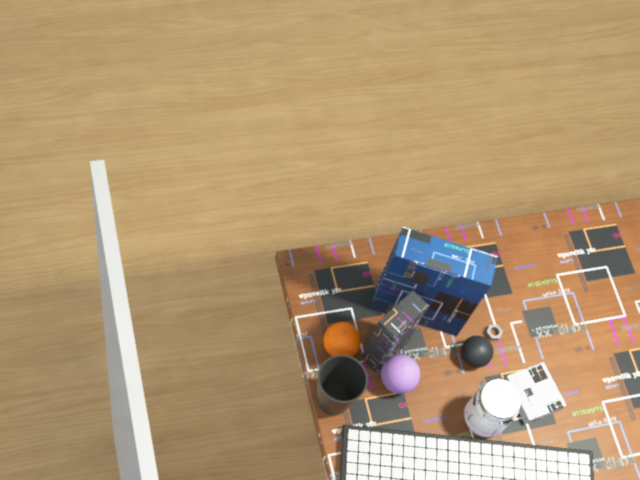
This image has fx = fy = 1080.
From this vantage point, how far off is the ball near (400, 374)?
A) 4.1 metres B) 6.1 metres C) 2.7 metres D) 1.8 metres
D
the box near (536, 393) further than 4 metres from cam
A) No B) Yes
A
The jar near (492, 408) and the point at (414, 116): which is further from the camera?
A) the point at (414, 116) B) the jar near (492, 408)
A
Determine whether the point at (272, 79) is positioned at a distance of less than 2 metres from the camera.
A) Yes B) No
B
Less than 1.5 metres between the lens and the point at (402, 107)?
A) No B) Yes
A
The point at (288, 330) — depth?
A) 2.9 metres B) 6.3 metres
A
